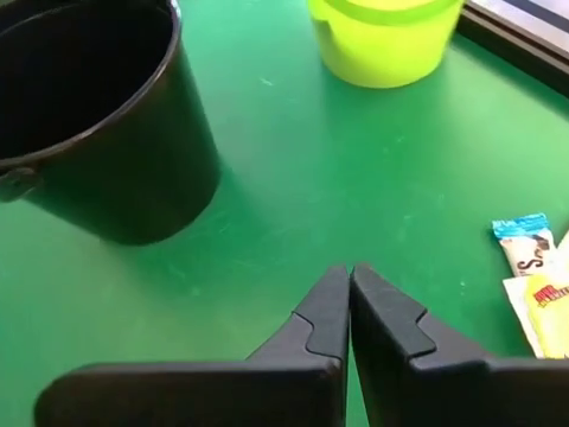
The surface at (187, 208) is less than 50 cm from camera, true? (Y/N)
Y.
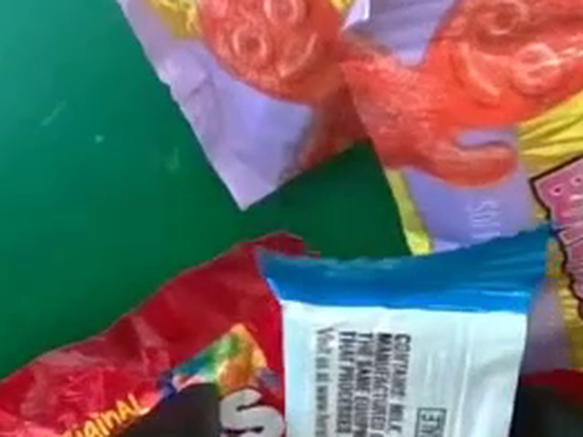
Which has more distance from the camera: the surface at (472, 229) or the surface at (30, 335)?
surface at (30, 335)
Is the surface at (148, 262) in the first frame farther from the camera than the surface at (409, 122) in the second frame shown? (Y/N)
Y.
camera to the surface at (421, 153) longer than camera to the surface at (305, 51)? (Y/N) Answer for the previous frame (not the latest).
N.
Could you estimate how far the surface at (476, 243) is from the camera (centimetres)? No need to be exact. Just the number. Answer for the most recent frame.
8
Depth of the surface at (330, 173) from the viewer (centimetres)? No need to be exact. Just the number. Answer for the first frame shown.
28
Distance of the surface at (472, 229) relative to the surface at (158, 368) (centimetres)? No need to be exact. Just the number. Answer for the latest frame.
5
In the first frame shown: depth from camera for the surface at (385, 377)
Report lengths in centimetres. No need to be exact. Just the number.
7
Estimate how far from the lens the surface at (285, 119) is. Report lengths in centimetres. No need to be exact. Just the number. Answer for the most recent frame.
8
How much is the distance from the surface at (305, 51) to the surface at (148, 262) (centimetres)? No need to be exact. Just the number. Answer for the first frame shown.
23
